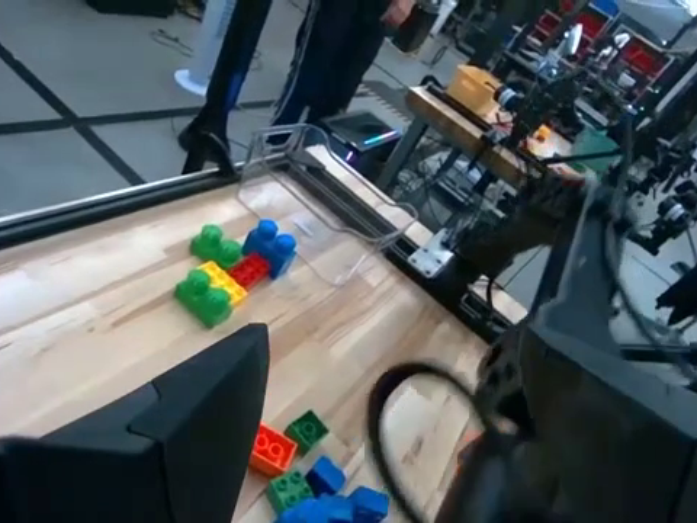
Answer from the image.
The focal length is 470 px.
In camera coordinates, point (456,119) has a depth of 67in.
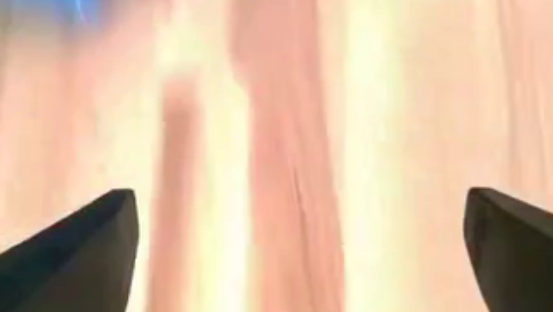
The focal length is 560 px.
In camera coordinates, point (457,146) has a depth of 9in.
